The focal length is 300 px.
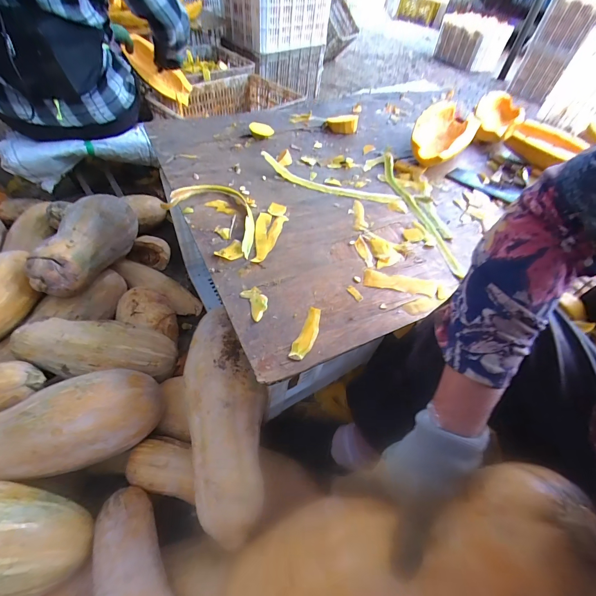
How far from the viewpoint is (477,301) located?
278 millimetres

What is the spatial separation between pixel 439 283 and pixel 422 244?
9.4 centimetres

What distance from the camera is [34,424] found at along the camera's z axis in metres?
0.416

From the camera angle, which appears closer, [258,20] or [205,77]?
[205,77]

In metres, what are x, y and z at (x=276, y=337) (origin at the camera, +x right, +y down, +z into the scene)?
(-0.029, 0.052, 0.403)

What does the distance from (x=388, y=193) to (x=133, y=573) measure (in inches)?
29.08

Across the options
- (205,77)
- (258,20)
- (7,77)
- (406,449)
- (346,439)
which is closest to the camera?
(406,449)

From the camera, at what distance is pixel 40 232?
0.860 m

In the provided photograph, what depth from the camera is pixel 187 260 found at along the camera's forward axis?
35.10 inches

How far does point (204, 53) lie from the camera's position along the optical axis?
162.8 centimetres

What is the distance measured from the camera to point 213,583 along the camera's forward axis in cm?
43.5

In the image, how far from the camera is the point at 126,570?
374mm

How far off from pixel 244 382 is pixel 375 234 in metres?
0.345

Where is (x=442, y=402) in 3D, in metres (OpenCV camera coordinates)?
(0.133, 0.096, 0.277)

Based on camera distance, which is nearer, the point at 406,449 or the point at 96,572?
the point at 406,449

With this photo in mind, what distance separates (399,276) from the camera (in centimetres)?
48.7

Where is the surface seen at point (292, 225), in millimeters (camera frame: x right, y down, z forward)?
(-11, -130, 545)

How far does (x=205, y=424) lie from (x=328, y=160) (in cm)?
60.5

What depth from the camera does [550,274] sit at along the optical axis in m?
0.244

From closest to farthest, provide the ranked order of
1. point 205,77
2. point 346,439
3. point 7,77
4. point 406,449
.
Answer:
point 406,449 → point 346,439 → point 7,77 → point 205,77

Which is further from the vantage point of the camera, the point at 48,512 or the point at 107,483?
the point at 107,483

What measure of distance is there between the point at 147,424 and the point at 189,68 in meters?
1.450

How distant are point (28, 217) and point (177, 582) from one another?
948mm
